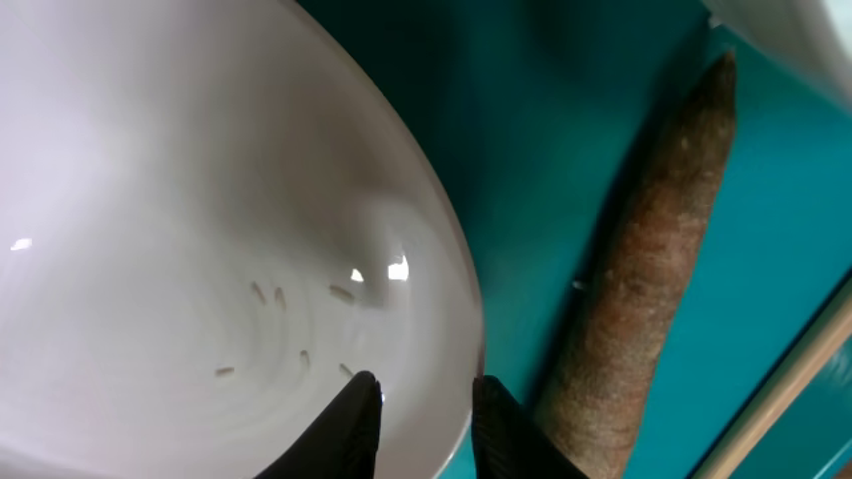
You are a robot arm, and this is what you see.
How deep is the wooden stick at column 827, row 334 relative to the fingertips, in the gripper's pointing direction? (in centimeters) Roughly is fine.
2 cm.
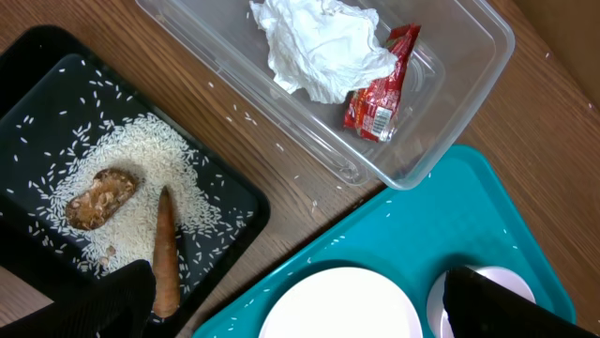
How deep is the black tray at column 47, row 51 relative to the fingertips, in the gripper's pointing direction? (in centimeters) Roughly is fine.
24 cm.
